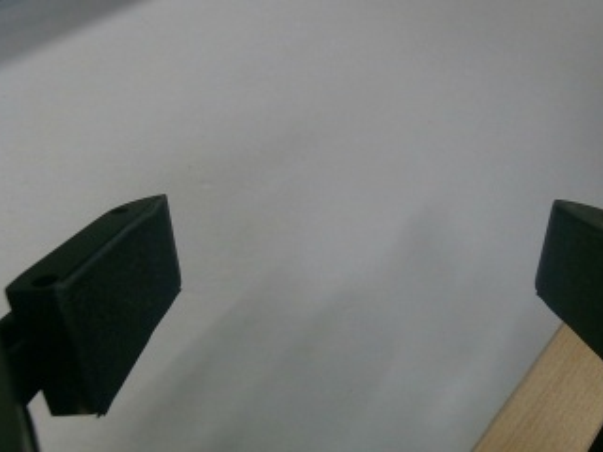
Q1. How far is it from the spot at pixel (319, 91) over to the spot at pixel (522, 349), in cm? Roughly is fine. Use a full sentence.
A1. Between the spot at pixel (319, 91) and the spot at pixel (522, 349), the distance is 13 cm.

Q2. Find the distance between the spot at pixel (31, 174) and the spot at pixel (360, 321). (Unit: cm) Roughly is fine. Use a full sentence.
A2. The 3D distance between the spot at pixel (31, 174) and the spot at pixel (360, 321) comes to 13 cm.

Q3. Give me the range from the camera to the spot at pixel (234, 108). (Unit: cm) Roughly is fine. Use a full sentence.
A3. By my estimate, the spot at pixel (234, 108) is 17 cm from the camera.

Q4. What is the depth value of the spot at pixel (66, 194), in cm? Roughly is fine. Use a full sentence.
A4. Measured from the camera, the spot at pixel (66, 194) is 15 cm away.

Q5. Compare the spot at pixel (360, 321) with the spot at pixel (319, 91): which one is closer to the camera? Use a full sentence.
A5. In the depth comparison of the spot at pixel (360, 321) and the spot at pixel (319, 91), the closer one is the spot at pixel (360, 321).

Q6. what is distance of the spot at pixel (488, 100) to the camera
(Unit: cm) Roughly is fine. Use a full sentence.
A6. The distance from the camera to the spot at pixel (488, 100) is 18 cm.

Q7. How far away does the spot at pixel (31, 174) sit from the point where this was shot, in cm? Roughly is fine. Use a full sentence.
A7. The distance between the lens and the spot at pixel (31, 174) is 15 cm.

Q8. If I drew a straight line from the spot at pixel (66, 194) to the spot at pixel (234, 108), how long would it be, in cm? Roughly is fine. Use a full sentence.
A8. The Euclidean distance from the spot at pixel (66, 194) to the spot at pixel (234, 108) measures 7 cm.

